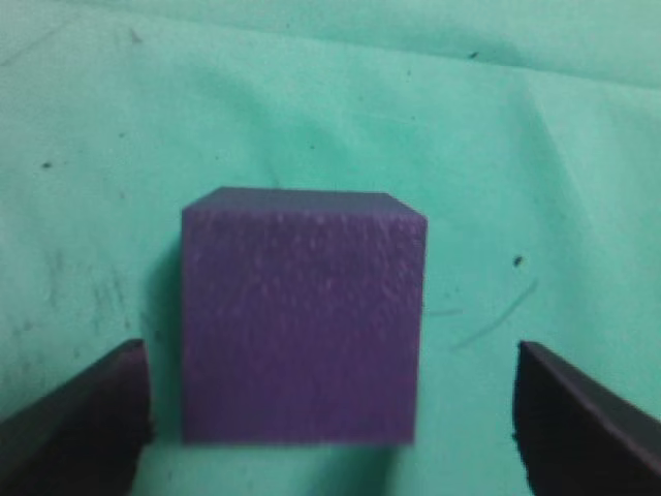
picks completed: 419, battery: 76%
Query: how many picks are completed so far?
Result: 419 picks
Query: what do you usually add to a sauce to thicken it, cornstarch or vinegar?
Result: Cornstarch
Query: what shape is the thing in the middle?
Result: It's a cube-like block with flat sides.
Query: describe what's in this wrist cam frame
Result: A dark purple block sits on a stained, creased green surface, with the gripper's dark fingertips showing at the lower left and right edges.
